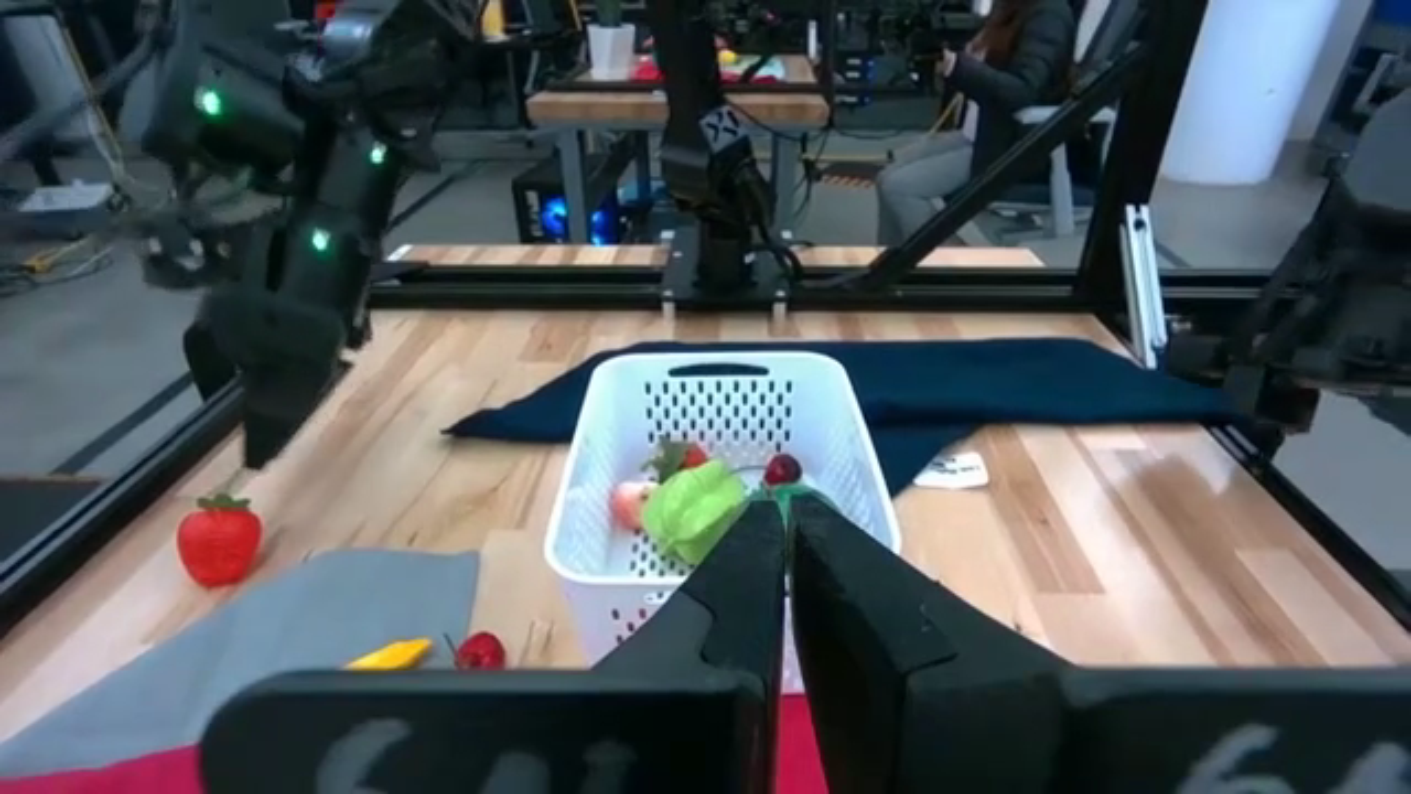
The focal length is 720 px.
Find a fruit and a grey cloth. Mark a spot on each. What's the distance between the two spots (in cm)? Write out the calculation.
Fruit: pixel (217, 532), depth ~ 38.7 cm
Grey cloth: pixel (360, 598), depth ~ 37.2 cm
Difference across the image ~ 9.2 cm
Depth difference = 38.7 - 37.2 = 1.5 cm
Total distance = sqrt(difference across the image**2 + depth difference**2) = sqrt(9.2**2 + 1.5**2) = 9.3 cm
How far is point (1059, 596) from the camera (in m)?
0.383
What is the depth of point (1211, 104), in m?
3.529
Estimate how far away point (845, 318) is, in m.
0.680
